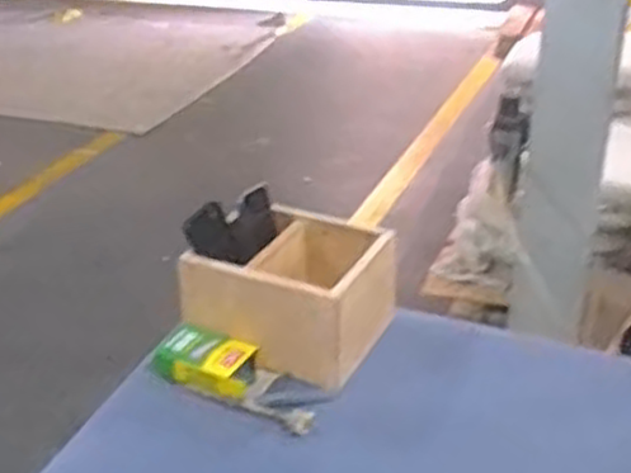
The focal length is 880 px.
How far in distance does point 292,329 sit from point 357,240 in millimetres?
186

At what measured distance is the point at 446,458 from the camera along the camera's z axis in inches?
39.60

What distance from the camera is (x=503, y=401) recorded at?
3.535 ft

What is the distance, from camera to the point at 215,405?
3.338ft

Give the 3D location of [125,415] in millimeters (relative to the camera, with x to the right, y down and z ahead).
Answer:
(-217, 202, 982)

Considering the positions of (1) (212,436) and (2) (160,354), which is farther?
(2) (160,354)

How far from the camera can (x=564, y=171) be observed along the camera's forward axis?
1632mm

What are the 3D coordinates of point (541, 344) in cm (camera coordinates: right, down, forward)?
(28.0, 13.6, 118.8)

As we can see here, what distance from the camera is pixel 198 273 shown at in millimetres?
1084

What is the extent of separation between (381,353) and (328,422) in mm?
151

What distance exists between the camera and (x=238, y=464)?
978 mm

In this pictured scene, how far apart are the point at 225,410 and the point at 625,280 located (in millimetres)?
1700

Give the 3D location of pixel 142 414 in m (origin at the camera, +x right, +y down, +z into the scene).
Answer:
(-0.194, 0.197, 0.968)

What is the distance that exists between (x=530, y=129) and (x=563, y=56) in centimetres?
14.4

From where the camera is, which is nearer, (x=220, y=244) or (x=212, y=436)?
(x=212, y=436)

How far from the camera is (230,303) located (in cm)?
108.7

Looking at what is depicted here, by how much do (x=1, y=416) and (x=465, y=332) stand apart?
1.43m

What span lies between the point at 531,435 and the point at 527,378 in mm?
92

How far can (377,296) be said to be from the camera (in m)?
1.13

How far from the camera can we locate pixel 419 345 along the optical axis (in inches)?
45.85
